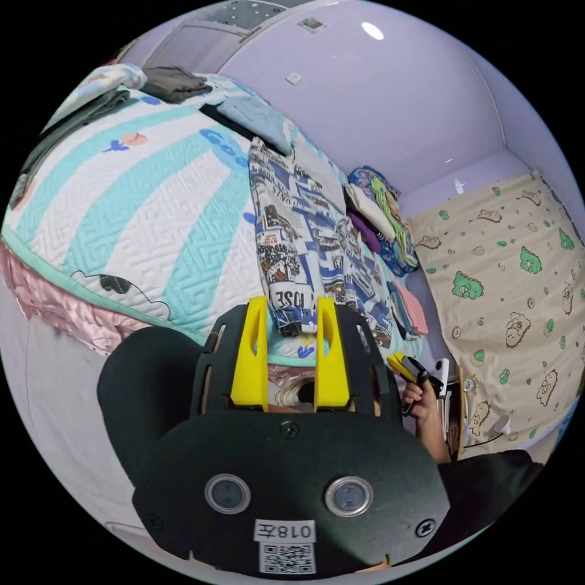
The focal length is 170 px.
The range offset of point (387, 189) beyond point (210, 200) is 1244mm.
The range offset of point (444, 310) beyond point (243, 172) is 674mm.
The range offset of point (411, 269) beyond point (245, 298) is 1135mm.
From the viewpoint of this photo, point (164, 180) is 200mm away.
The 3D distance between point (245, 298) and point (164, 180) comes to 258mm.
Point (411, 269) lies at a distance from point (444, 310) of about 523mm.
